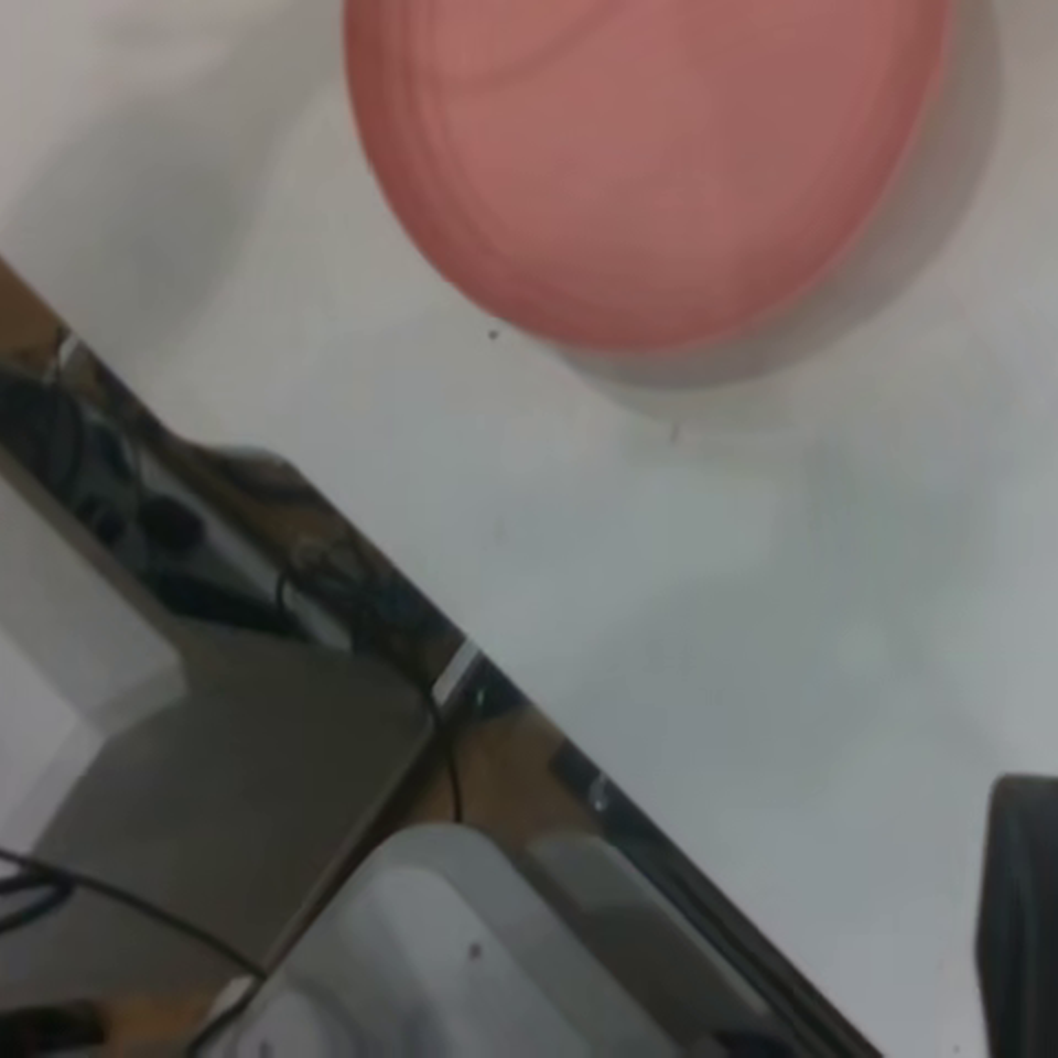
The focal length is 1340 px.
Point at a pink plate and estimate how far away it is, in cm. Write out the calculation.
Position in the image: (635, 175)
Opposite edges: (378, 175), (891, 175)
Apparent size = 891 - 378 = 513 px
True size: about 17.5 cm
Depth = focal length * true size / apparent size = 1340 * 17.5 / 513 = 45.7 cm
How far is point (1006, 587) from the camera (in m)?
0.396
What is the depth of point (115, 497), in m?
1.601
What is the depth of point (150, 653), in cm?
102.8
